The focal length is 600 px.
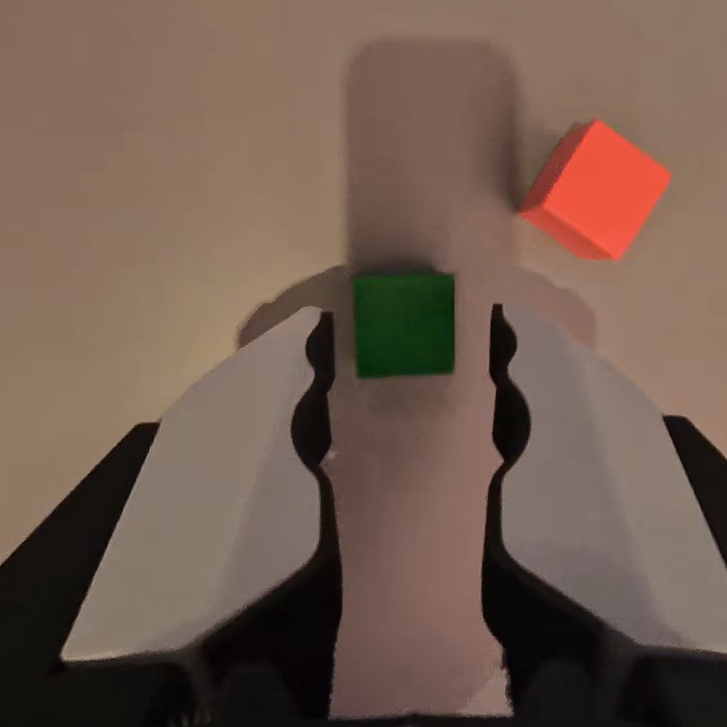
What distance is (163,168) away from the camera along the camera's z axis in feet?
0.542

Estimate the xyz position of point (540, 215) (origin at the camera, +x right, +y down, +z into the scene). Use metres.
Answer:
(0.048, -0.039, 0.154)

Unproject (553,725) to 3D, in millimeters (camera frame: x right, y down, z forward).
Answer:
(17, 32, 52)

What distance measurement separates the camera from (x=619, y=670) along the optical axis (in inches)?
2.43

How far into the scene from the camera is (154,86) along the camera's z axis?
16.1 centimetres

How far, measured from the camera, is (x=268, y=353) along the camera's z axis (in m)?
0.113

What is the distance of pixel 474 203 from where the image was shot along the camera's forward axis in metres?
0.169

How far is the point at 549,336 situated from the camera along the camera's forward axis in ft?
0.367

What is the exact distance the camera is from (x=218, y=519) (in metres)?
0.081

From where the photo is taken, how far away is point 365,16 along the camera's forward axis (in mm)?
159

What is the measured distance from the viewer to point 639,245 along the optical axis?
0.172 meters
